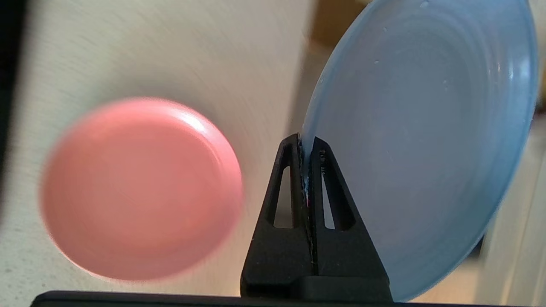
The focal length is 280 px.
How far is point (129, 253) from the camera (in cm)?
30.8
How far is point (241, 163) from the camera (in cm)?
36.3
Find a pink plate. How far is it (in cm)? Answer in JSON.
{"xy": [141, 195], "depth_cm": 32.3}
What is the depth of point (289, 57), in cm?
37.9
